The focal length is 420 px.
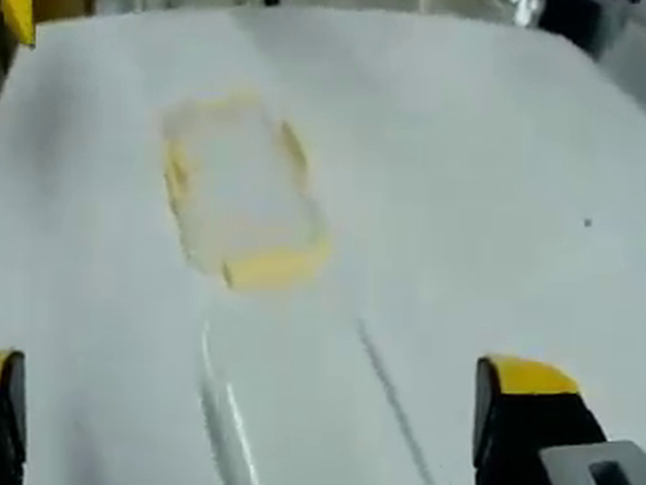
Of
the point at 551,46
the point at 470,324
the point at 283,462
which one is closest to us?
the point at 283,462

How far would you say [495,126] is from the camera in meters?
0.480

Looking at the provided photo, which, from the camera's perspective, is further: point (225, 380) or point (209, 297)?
point (209, 297)

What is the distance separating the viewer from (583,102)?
622 millimetres

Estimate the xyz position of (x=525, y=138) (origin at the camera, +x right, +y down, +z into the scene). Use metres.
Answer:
(0.262, -0.119, 0.481)

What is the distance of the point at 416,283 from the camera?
1.016 feet

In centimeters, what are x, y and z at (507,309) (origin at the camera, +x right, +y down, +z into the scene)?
(14.8, 5.7, 31.3)

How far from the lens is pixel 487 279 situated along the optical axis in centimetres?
32.7

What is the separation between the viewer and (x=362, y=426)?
237 millimetres

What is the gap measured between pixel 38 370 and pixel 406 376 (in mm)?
227

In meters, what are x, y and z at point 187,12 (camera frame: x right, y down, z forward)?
(-0.186, -0.328, 0.516)

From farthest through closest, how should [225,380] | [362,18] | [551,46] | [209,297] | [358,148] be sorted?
[551,46], [362,18], [358,148], [209,297], [225,380]

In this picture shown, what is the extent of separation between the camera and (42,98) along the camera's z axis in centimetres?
34.5

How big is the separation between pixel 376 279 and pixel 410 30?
49.7 centimetres

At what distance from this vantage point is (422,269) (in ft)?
1.048

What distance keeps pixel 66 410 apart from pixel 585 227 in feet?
1.598

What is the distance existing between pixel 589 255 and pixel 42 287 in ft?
1.574

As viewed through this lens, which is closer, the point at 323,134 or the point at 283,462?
the point at 283,462

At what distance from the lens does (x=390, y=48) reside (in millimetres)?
556

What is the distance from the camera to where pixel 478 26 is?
729 mm

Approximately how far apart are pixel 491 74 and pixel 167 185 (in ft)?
1.695

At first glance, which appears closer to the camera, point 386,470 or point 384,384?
point 386,470

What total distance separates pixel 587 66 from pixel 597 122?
31.1 centimetres
